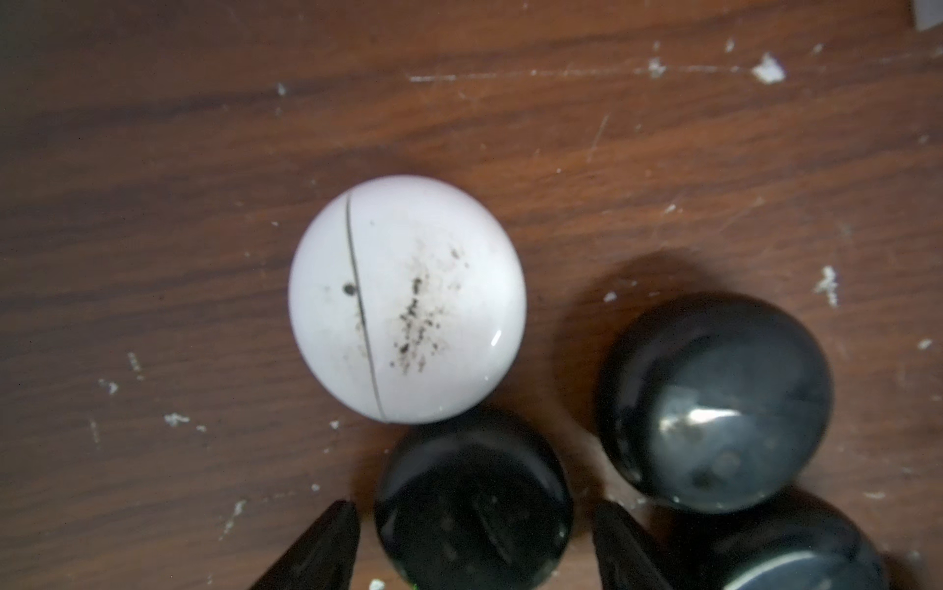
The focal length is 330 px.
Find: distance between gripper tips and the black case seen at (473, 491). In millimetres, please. roughly 25 millimetres
